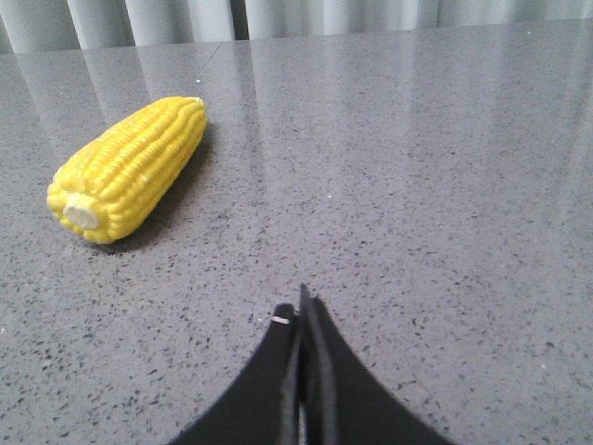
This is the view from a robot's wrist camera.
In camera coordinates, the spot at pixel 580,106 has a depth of 15.0 in.
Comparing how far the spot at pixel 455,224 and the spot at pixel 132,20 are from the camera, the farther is the spot at pixel 132,20.
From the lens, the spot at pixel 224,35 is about 27.7 in away.
